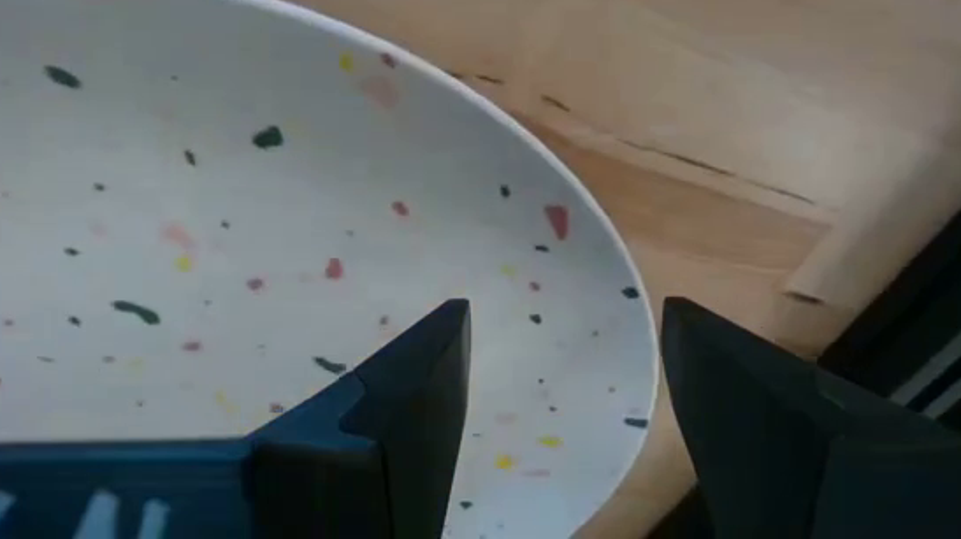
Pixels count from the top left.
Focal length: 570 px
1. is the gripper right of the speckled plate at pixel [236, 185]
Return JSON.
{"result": true}
